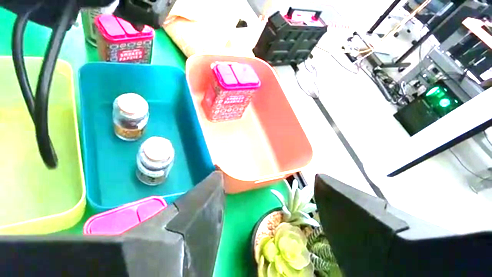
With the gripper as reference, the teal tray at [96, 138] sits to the left.
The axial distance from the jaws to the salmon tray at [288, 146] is 10.3 inches.
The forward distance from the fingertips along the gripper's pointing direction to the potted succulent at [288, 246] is 3.9 inches.
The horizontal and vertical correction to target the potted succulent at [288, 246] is 1.1 inches to the right and 5.2 inches down.
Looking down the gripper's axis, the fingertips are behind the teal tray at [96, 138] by 7.8 inches.
